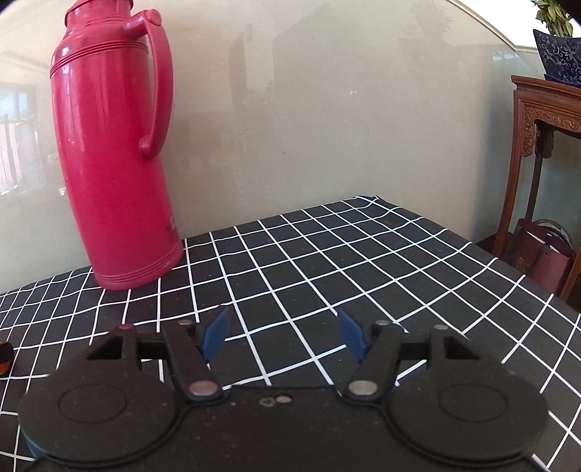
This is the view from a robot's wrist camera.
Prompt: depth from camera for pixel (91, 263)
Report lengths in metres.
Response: 0.280 m

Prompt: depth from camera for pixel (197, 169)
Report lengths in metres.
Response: 0.374 m

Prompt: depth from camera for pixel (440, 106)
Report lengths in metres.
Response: 0.495 m

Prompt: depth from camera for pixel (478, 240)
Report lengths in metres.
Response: 0.769 m

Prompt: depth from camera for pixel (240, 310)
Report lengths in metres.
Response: 0.239 m

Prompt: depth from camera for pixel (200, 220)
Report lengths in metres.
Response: 0.407 m

